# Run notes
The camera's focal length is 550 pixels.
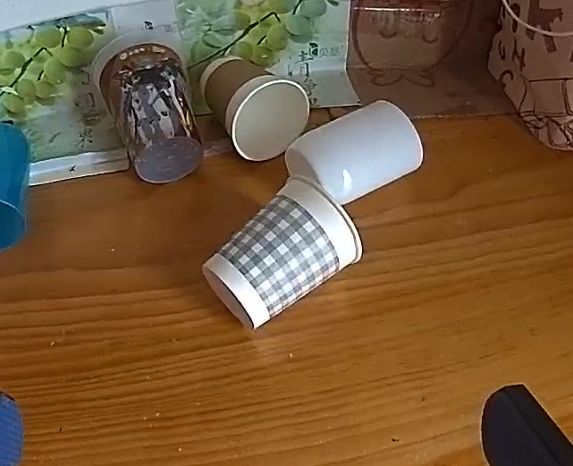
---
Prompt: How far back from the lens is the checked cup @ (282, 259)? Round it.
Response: About 33 centimeters

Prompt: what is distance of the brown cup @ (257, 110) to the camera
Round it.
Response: About 43 centimeters

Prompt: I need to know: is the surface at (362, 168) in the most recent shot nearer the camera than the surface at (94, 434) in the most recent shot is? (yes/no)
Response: No

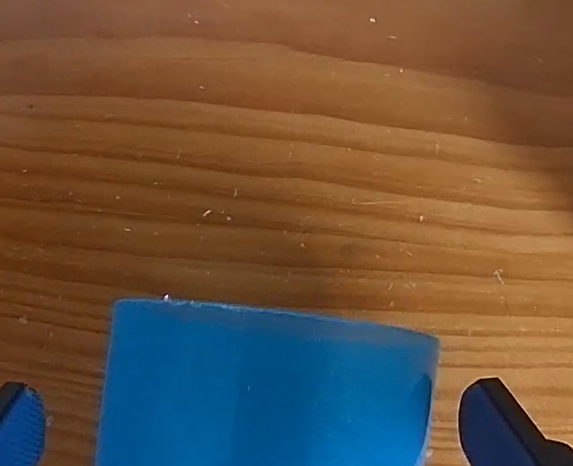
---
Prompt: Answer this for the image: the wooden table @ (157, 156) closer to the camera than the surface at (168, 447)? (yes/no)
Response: No

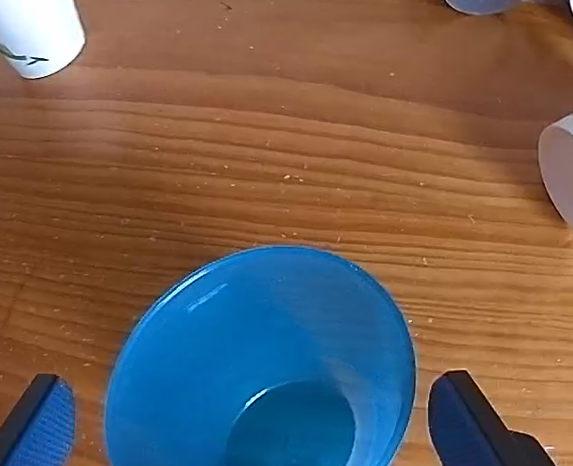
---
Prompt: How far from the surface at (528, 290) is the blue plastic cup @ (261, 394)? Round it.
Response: About 12 centimeters

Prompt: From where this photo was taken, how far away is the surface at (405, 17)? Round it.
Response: About 31 centimeters

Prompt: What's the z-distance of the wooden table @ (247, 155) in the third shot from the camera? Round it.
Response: About 27 centimeters

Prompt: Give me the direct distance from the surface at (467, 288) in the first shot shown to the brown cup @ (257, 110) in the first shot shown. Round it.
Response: About 21 centimeters

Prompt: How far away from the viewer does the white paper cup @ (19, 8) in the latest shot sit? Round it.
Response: About 26 centimeters

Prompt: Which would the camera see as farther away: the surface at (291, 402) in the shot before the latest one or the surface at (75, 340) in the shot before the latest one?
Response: The surface at (75, 340) in the shot before the latest one

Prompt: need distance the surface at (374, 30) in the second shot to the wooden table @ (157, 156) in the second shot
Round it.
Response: About 8 centimeters

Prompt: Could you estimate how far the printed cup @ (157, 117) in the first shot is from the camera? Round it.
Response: About 41 centimeters

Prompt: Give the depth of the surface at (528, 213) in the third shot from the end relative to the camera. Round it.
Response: About 43 centimeters

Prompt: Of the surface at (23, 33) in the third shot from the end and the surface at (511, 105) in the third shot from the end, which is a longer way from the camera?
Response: The surface at (511, 105) in the third shot from the end

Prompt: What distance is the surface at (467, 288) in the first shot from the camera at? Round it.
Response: About 39 centimeters

